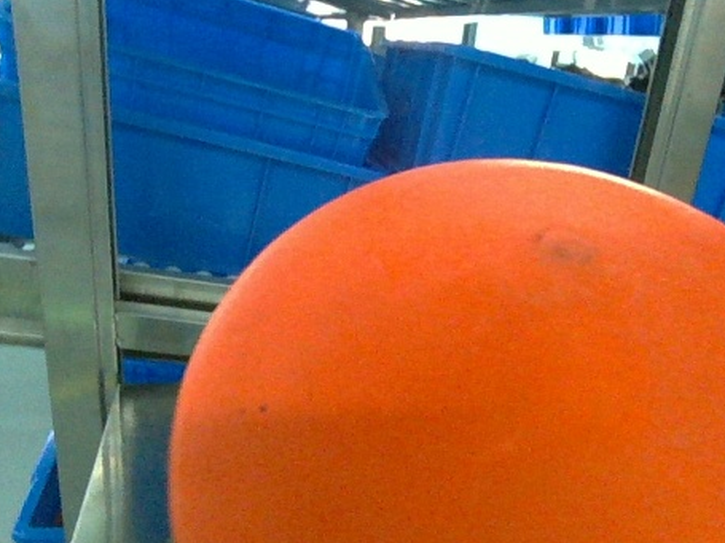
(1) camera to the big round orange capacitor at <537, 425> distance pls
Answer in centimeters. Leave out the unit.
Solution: 6.6
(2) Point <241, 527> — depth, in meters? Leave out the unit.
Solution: 0.063
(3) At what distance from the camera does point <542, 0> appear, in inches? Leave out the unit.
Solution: 39.1
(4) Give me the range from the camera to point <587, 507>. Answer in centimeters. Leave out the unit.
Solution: 6.2
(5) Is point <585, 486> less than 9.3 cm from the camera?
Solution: yes
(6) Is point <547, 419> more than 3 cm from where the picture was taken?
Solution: yes
